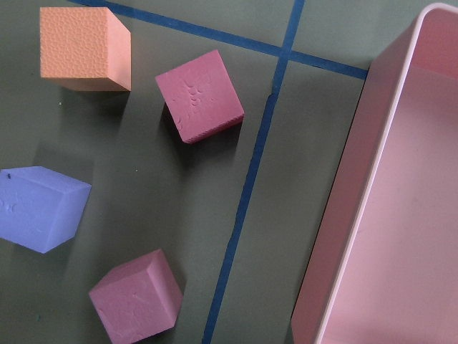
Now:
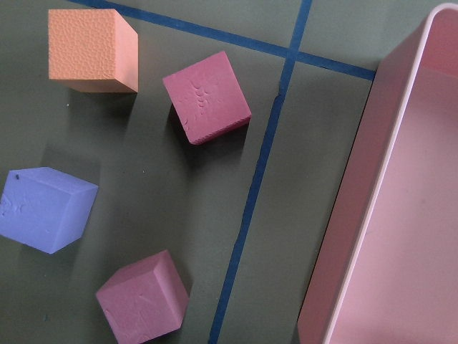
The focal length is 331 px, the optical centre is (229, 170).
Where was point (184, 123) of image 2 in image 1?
[178, 122]
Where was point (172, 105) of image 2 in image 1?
[165, 104]
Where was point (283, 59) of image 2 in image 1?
[276, 58]
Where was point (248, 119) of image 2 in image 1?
[241, 118]
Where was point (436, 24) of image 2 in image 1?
[426, 24]
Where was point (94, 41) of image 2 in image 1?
[86, 39]
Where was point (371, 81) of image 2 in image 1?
[363, 80]
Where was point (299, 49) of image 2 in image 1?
[292, 48]
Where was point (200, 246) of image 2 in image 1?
[193, 244]
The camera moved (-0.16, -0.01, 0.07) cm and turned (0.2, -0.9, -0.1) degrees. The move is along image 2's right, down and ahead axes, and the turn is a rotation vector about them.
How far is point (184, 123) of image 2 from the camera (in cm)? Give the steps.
Match in image 1: (178, 122)
Lens distortion: small
Corrected for the turn = (178, 122) rotated by (-0.2, 0.9, 0.1) degrees = (183, 123)
Parallax in x = 183 - 184 = -1 px, too small to triangulate
Estimated depth: about 29.0 cm
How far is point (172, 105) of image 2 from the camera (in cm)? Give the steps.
Match in image 1: (165, 104)
Lens distortion: small
Corrected for the turn = (165, 104) rotated by (-0.2, 0.9, 0.1) degrees = (171, 105)
Parallax in x = 171 - 172 = -1 px, too small to triangulate
Estimated depth: about 34.7 cm
